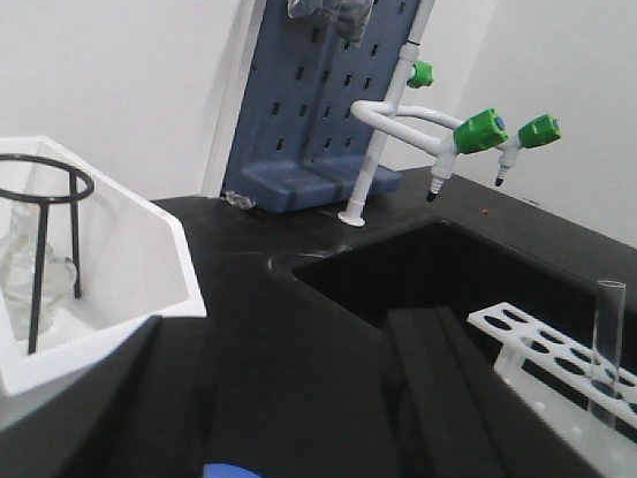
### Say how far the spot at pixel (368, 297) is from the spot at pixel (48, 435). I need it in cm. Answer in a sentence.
A straight line from the spot at pixel (368, 297) to the spot at pixel (48, 435) would be 81.6 cm long.

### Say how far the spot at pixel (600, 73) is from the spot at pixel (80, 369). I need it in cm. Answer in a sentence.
A straight line from the spot at pixel (600, 73) to the spot at pixel (80, 369) would be 128.0 cm long.

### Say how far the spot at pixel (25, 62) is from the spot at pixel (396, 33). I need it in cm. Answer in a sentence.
A straight line from the spot at pixel (25, 62) to the spot at pixel (396, 33) would be 65.5 cm long.

